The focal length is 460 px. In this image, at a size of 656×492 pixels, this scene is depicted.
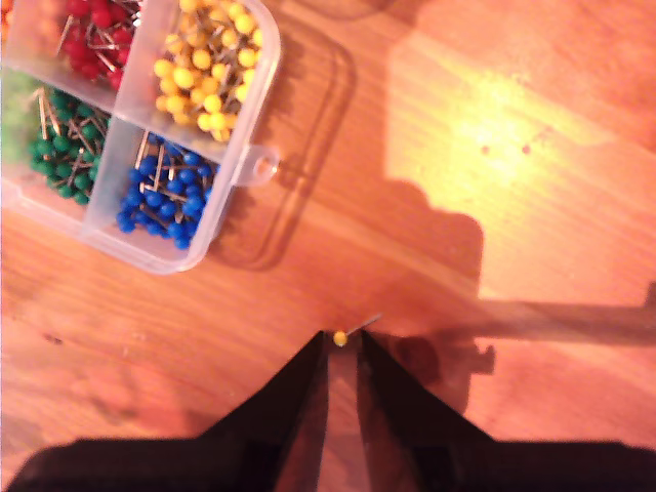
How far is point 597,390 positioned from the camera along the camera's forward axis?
13.0 centimetres

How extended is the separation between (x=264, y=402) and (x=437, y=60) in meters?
0.08

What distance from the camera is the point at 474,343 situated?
0.13 metres

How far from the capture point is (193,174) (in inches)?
4.53

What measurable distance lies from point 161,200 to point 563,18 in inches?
3.98

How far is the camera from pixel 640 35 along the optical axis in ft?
0.33

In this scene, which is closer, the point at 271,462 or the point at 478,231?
the point at 271,462

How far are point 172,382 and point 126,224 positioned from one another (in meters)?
0.06

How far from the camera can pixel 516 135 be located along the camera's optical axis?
0.362 feet

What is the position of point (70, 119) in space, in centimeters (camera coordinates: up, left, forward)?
(3.1, 6.4, 11.3)

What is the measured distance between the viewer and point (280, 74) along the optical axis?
11.1 cm

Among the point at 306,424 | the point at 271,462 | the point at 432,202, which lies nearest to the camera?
the point at 271,462

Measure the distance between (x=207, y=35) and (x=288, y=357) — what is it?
3.44 inches

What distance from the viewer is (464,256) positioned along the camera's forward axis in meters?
0.12

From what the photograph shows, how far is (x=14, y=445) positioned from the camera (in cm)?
16.0

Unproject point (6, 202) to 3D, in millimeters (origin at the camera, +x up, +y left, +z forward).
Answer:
(11, 78, 111)

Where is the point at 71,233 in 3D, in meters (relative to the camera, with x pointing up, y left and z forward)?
(0.004, 0.062, 0.109)

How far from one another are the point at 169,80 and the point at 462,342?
10.0cm

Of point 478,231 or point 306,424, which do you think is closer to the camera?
point 306,424

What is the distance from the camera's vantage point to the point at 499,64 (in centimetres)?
10.6

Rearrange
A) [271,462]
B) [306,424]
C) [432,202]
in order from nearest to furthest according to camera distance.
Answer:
[271,462] < [306,424] < [432,202]

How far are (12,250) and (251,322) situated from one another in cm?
7.2
